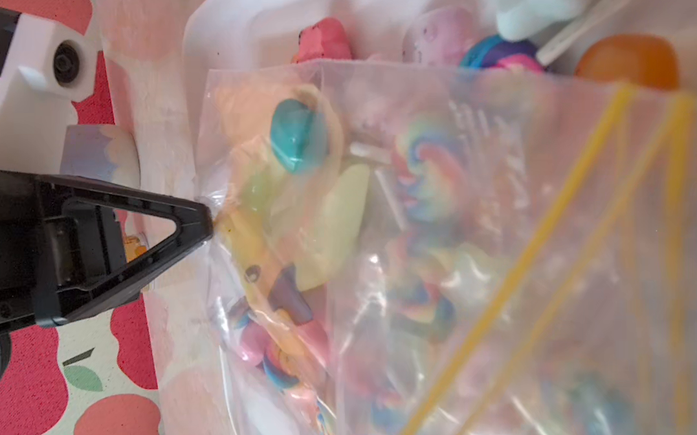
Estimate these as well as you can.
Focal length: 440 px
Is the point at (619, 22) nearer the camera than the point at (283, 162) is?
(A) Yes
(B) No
A

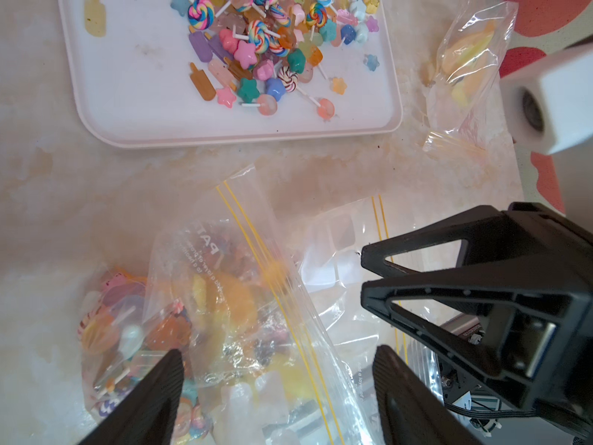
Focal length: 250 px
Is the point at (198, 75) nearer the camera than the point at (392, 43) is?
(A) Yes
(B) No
A

